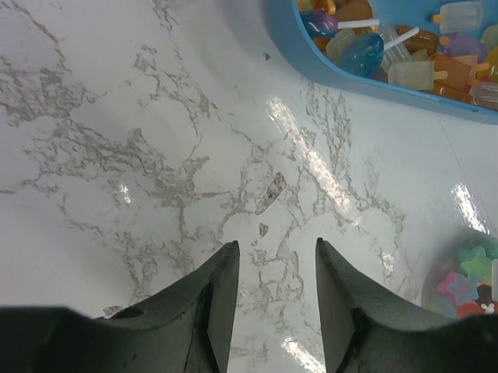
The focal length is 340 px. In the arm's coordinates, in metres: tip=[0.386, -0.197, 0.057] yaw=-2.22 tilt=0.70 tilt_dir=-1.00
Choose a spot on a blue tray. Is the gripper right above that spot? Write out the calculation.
Blue tray: at (287, 30)
Where the gripper would land: (255, 222)
Error right in the image ≈ 0.010 m
Error up in the image ≈ 0.093 m
Image right, in the arm's axes = (cos(yaw), sin(yaw)) = (cos(-2.22), sin(-2.22)) = (-0.605, -0.797)
Image up, in the arm's axes = (-sin(yaw), cos(yaw)) = (0.797, -0.605)
Move = error right * image right + error up * image up = 0.010 * (-0.605, -0.797) + 0.093 * (0.797, -0.605) = (0.068, -0.064) m
Goal = tip + move = (0.386, -0.197) + (0.068, -0.064) = (0.454, -0.261) m
Distance to move = sqrt(0.068^2 + (-0.064)^2) = 0.093 m
Lined up (within 0.02 m)? 0.093 >= 0.02, so no
